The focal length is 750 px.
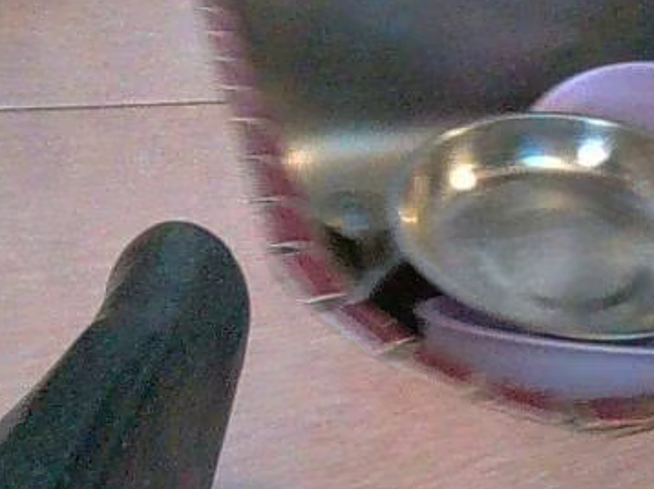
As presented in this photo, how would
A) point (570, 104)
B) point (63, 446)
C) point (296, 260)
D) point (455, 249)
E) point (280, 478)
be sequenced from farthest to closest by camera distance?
point (570, 104) > point (455, 249) > point (296, 260) > point (280, 478) > point (63, 446)

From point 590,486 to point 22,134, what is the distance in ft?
0.58

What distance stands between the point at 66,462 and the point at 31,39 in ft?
0.75

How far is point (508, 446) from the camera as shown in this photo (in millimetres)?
152

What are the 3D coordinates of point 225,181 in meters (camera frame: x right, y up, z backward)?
(-0.028, 0.017, -0.213)

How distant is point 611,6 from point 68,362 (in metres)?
0.47

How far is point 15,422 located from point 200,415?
0.79 inches

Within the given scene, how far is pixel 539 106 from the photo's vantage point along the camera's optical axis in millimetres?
432

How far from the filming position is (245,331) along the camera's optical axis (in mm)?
102

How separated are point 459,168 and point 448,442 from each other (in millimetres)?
251

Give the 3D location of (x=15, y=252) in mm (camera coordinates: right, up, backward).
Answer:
(-73, -2, -185)

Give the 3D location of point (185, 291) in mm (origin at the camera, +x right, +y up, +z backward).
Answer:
(-16, -6, -88)

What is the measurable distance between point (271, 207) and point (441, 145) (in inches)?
7.67

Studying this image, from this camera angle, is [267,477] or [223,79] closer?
[267,477]

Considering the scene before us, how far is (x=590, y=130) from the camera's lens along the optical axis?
37.7 cm

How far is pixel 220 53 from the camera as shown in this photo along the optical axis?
26.8 cm

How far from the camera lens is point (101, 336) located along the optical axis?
7.7 centimetres

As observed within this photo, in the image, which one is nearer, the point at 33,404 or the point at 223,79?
the point at 33,404

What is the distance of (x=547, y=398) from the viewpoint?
0.536ft

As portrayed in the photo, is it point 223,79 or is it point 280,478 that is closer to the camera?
point 280,478

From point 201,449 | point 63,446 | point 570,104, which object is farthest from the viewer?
point 570,104

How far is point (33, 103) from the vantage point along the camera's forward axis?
0.759 feet

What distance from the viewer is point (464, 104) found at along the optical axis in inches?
18.91
